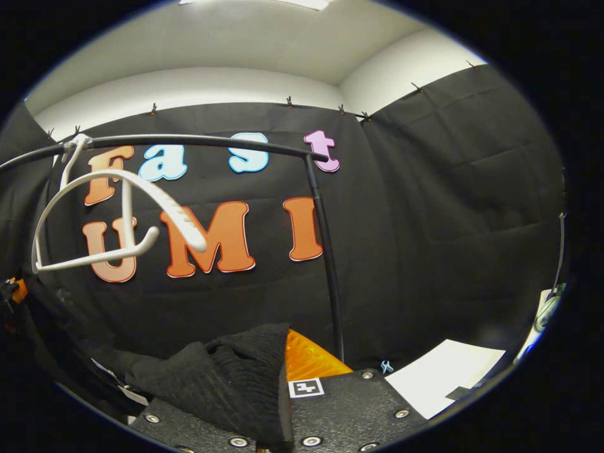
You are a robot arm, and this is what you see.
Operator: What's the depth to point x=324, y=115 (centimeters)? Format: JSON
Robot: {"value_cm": 108.0}
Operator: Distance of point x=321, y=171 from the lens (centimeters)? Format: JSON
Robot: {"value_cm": 99.3}
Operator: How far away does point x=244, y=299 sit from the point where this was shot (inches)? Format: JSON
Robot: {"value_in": 30.2}
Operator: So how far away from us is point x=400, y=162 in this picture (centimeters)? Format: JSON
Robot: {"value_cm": 105.5}
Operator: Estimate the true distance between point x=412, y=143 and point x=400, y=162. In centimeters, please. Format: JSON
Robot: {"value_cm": 16.1}
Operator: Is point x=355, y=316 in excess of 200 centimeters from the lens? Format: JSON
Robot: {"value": false}
